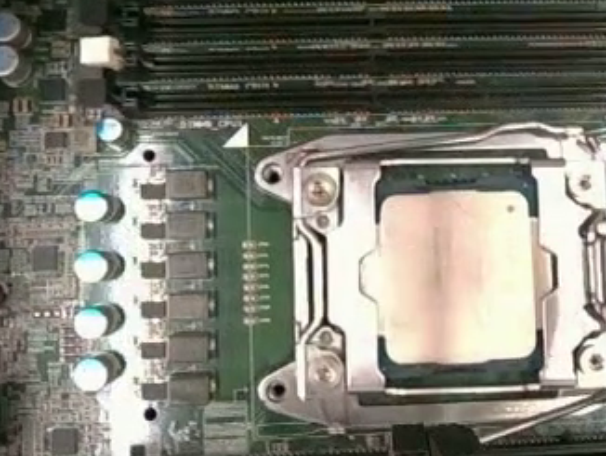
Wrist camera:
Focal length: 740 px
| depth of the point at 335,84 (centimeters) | 19.6 |
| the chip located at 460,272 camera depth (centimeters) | 18.5 |
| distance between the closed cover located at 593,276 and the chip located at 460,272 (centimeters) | 3.6 |
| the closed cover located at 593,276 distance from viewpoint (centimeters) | 18.6 |
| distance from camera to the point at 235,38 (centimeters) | 19.6 |
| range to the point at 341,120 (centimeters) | 19.6 |
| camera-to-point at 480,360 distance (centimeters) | 18.5 |
